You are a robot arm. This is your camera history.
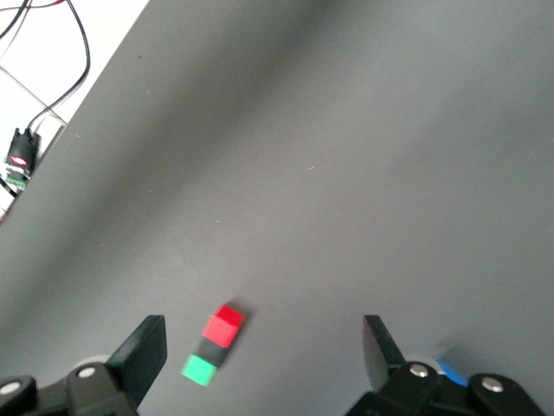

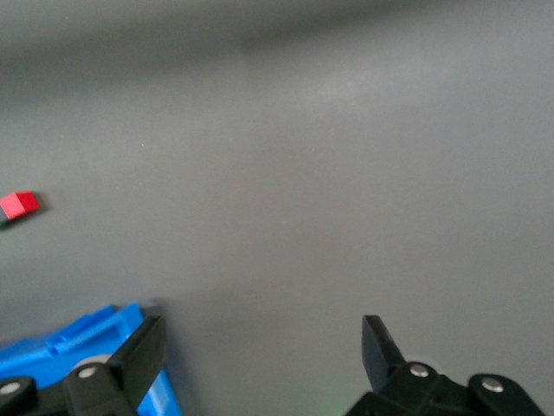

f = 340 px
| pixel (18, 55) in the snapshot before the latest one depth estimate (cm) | 48.7 |
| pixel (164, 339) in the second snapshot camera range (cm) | 15.4 |
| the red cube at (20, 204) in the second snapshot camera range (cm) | 57.8 |
